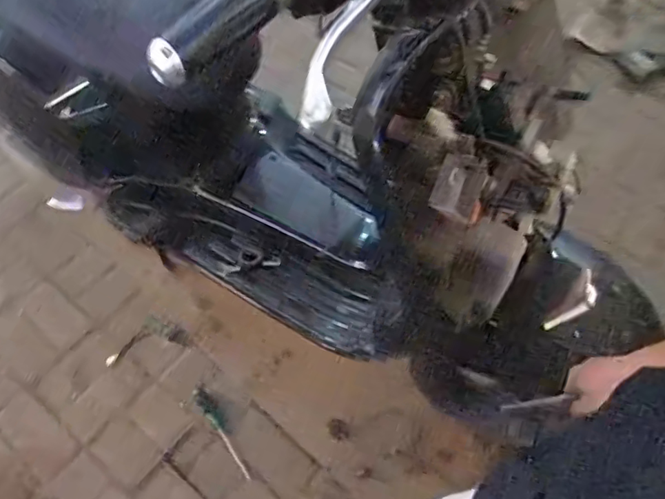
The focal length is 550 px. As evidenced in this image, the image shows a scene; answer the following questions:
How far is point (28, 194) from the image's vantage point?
62.06 inches

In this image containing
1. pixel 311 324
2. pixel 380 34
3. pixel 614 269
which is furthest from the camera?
pixel 311 324

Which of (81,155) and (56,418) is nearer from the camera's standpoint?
(81,155)

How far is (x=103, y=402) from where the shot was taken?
1.257 meters

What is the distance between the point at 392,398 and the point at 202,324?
0.507 meters

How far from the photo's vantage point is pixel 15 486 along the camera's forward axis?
1.163 meters

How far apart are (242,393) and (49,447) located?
0.448 m

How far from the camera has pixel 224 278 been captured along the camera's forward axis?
105.3 centimetres

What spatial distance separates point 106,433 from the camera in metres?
1.233

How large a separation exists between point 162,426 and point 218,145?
25.55 inches

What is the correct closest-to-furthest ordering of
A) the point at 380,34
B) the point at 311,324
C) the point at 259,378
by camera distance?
the point at 380,34, the point at 311,324, the point at 259,378

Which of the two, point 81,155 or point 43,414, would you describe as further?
point 43,414

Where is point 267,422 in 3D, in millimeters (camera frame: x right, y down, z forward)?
(-150, 399, 1260)

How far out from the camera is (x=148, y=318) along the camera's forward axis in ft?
4.566

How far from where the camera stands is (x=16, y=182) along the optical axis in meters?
1.565

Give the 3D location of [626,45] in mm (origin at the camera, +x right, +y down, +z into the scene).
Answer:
(866, -603, 1719)

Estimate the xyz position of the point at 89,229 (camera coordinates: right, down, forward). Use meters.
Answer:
(-0.661, -0.055, 1.458)

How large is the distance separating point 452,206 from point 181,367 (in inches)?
36.11

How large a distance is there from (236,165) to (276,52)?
0.230m

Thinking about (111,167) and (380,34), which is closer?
(380,34)

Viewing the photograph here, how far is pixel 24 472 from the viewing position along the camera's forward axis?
3.862 feet

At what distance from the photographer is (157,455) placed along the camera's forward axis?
1.205 m

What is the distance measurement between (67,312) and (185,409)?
423mm
